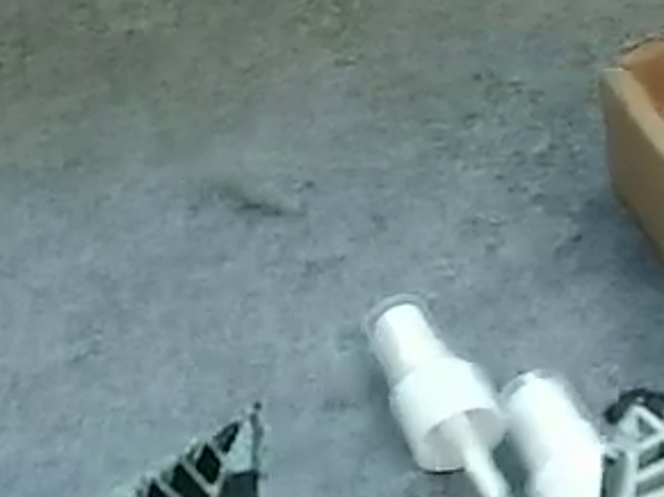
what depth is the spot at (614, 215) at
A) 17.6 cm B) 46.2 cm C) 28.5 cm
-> C) 28.5 cm
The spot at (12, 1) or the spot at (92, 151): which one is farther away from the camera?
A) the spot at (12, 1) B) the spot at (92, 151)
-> A) the spot at (12, 1)
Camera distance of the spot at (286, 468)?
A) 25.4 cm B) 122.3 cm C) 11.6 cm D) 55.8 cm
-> A) 25.4 cm
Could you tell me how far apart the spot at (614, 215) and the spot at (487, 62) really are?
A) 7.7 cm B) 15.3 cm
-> A) 7.7 cm
